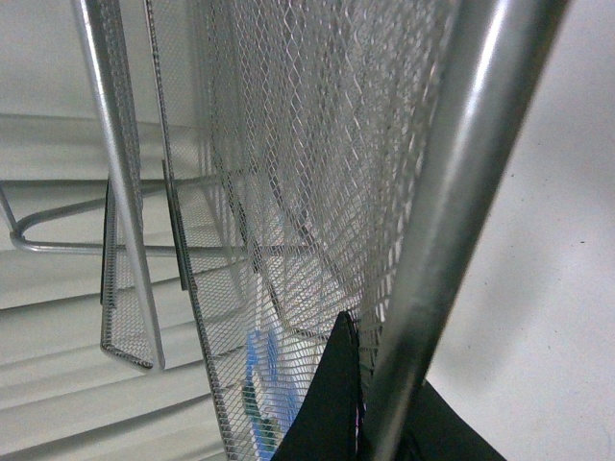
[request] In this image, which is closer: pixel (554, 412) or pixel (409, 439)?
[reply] Pixel (409, 439).
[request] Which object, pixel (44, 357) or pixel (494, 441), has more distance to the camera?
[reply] Pixel (44, 357).
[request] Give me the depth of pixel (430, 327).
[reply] Around 7.1cm.
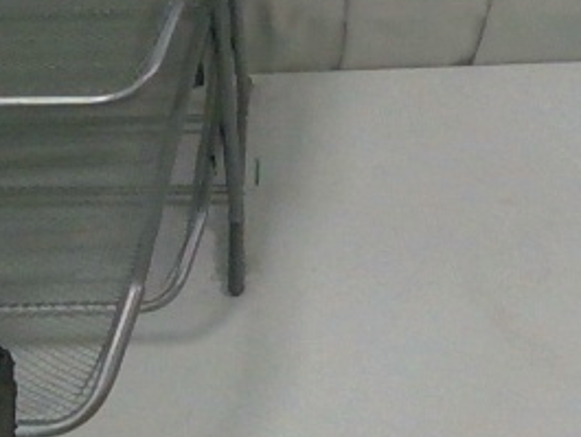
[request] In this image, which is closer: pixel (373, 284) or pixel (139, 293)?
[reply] Pixel (139, 293).
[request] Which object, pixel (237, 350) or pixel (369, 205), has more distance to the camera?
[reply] Pixel (369, 205).
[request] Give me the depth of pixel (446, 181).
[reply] Around 63.7cm.
